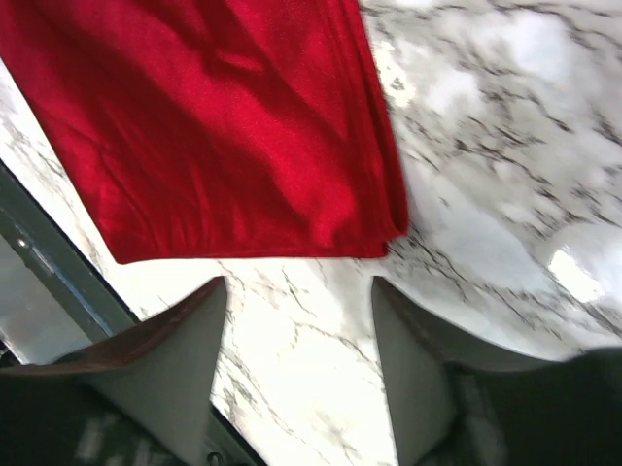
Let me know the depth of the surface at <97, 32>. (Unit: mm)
around 196 millimetres
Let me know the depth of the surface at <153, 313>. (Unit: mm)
around 323 millimetres
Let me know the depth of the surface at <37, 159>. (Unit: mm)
around 311 millimetres
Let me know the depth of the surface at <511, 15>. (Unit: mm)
around 106 millimetres
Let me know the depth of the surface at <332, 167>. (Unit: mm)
around 158 millimetres
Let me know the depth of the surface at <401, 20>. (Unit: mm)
around 122 millimetres
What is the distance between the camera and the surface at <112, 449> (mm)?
around 66 millimetres
